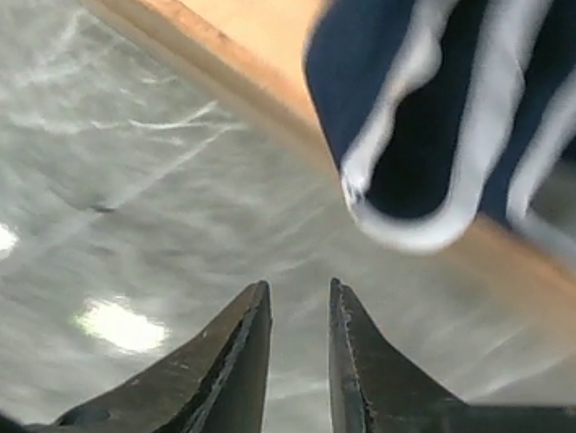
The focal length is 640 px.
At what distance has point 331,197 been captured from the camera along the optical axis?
40.6cm

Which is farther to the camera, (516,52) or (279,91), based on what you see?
(279,91)

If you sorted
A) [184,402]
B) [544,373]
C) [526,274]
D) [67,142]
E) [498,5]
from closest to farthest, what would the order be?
[184,402] → [498,5] → [526,274] → [544,373] → [67,142]

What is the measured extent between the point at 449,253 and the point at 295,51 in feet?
0.576

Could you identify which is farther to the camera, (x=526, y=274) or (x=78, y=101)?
(x=78, y=101)

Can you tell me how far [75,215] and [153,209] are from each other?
4.6cm

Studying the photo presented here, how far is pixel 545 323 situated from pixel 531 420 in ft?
1.193

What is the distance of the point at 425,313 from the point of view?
1.249 ft

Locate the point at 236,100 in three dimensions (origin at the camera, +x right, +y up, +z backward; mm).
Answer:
(-32, 73, -405)

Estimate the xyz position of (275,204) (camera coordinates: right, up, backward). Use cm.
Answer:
(-0.7, 0.8, -40.1)

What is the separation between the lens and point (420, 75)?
0.199 m

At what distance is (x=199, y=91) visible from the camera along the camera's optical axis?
16.87 inches

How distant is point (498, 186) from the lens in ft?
0.649

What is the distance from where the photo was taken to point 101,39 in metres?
0.438

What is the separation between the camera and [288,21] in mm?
452

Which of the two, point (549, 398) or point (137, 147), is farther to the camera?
point (137, 147)

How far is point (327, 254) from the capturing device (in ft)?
1.280

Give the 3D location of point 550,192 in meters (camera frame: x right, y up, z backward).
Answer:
(0.081, 0.007, -0.193)

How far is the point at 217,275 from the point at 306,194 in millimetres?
77

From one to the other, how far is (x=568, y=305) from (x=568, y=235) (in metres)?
0.158

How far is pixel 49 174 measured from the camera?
0.396 m

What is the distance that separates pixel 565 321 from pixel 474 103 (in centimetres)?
21.0

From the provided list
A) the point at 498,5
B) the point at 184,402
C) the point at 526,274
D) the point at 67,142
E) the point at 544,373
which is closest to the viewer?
the point at 184,402
